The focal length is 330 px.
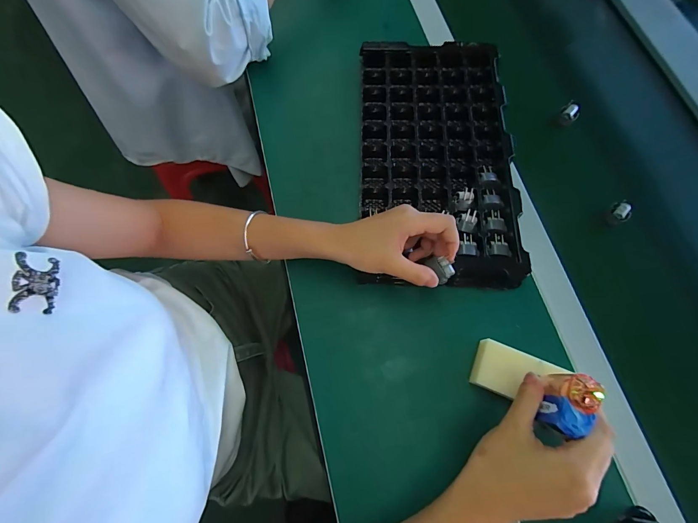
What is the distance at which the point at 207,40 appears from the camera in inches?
16.65

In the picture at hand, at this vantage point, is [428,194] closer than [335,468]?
No

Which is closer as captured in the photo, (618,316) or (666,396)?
(666,396)

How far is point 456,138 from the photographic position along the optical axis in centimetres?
47.3

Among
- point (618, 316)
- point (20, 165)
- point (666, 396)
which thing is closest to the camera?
point (20, 165)

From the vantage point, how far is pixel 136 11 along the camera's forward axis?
421 mm

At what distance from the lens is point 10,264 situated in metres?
0.18

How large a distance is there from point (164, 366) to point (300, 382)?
1.112 ft

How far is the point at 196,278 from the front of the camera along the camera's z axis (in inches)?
19.67

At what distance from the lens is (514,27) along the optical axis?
111.2 cm

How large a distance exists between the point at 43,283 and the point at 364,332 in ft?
0.96

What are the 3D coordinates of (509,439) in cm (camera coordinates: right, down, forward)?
(13.9, 15.4, 28.7)

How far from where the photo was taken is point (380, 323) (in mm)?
400

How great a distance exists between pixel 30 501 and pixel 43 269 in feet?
0.39

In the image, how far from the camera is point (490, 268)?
38.6 cm

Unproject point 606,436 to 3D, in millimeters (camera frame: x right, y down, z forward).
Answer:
(206, 140, 265)

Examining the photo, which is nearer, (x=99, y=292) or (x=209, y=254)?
(x=99, y=292)

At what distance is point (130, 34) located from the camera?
503 millimetres

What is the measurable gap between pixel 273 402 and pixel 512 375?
0.35 meters

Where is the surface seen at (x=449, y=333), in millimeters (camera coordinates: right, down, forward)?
(117, 84, 387)

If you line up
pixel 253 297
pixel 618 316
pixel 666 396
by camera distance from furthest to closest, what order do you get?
pixel 253 297
pixel 618 316
pixel 666 396

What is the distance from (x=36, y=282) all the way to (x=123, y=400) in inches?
3.58

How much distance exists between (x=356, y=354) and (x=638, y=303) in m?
0.37
